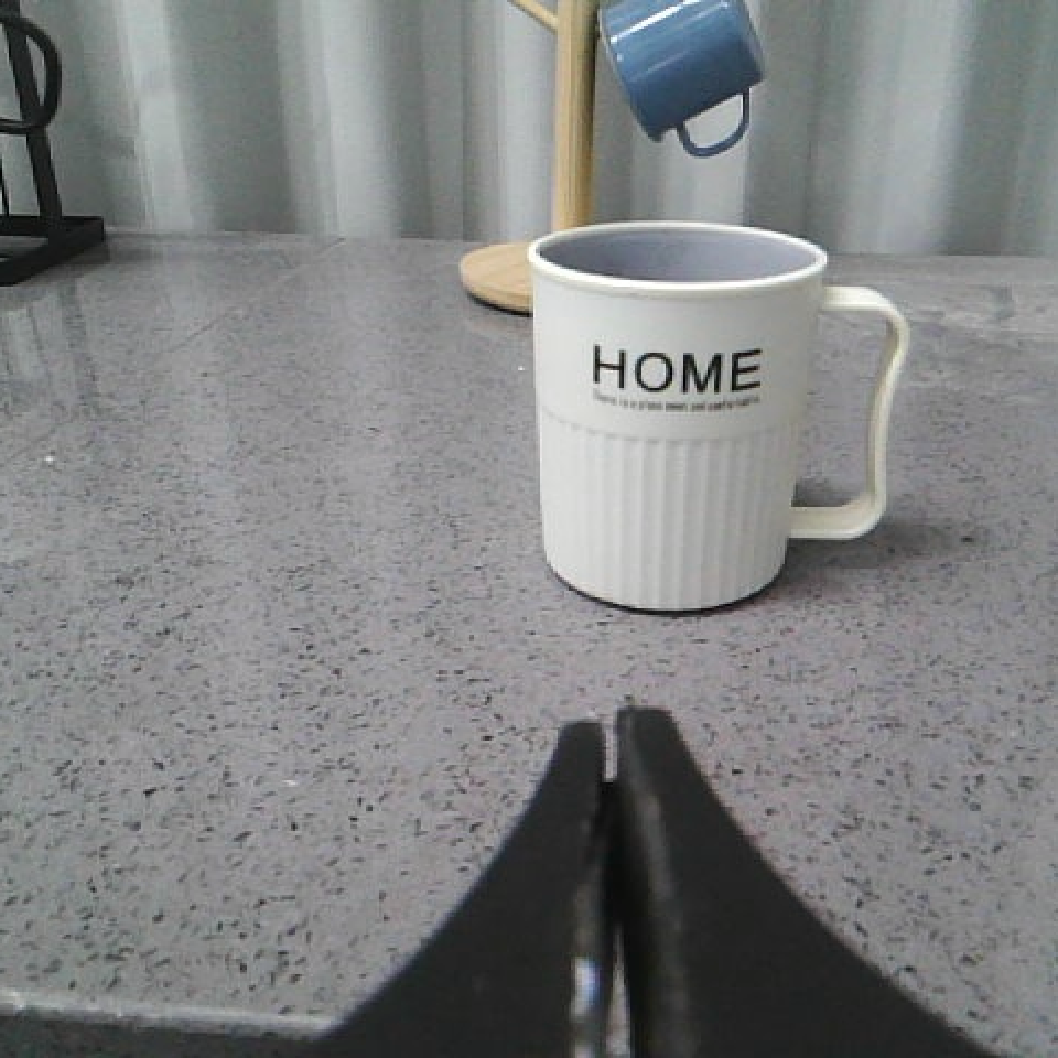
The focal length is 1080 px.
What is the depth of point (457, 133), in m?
0.739
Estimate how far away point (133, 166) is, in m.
0.762
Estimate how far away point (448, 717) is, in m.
0.266
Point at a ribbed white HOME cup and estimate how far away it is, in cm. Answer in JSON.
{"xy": [673, 417], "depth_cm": 28.4}
